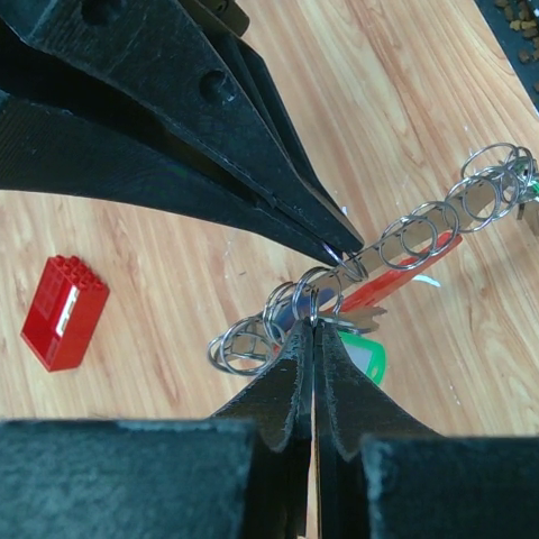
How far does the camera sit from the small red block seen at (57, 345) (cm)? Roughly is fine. Somewhere near 48 centimeters.
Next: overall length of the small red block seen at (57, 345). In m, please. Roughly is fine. It comes to about 0.11 meters.
